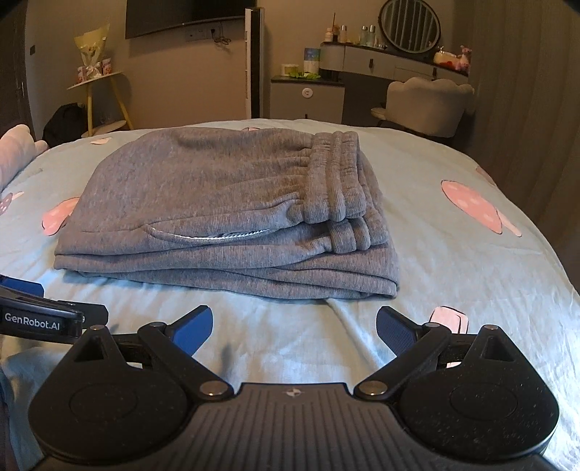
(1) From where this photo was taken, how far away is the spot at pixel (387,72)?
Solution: Roughly 44.7 in.
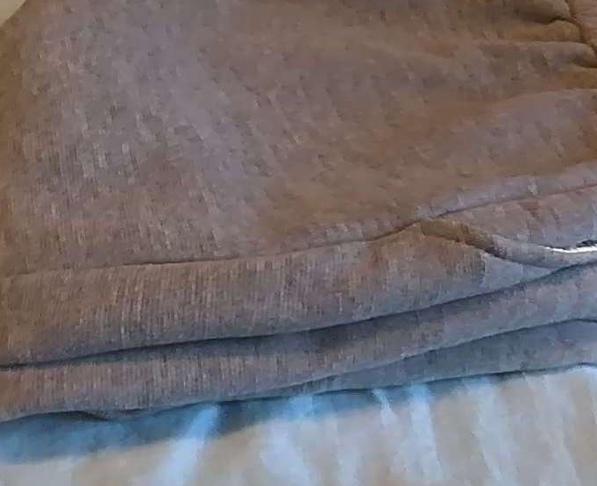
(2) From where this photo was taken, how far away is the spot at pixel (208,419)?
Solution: Roughly 7.3 in.
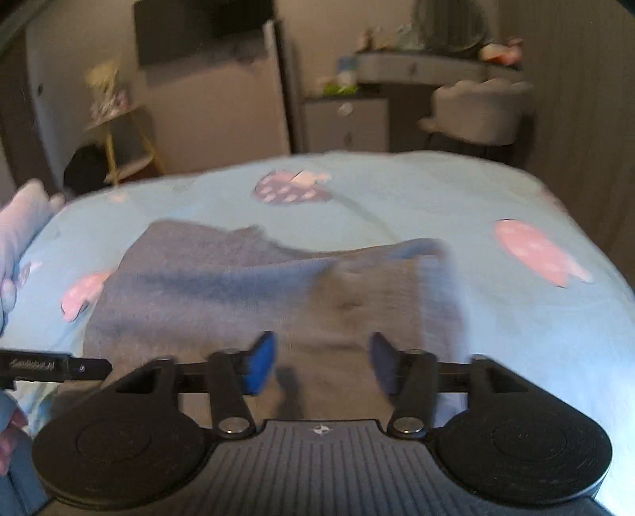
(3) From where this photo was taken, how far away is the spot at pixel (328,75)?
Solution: Roughly 54.3 in.
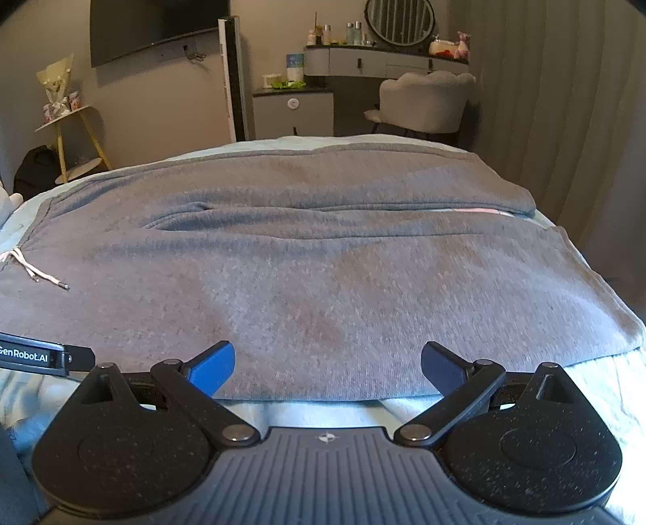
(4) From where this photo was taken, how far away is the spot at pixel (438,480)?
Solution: Roughly 1.7 in.
